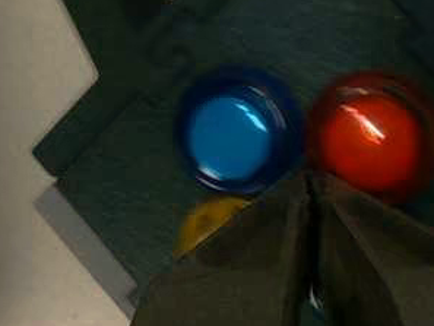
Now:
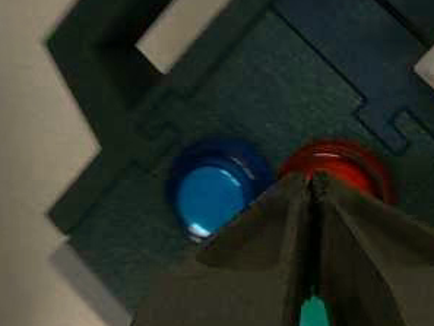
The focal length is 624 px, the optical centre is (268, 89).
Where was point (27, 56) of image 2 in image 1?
out of view
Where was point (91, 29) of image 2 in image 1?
out of view
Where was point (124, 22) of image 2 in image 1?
out of view
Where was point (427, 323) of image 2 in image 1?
on the gripper
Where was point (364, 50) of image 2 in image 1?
out of view
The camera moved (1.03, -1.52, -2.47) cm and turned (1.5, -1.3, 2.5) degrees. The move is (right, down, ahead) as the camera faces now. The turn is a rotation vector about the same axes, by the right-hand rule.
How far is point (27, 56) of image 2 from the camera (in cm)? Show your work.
In image 1: out of view, so can't triangulate
Estimated depth: about 29.2 cm
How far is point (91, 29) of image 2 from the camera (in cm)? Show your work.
In image 1: out of view, so can't triangulate
Estimated depth: about 18.7 cm
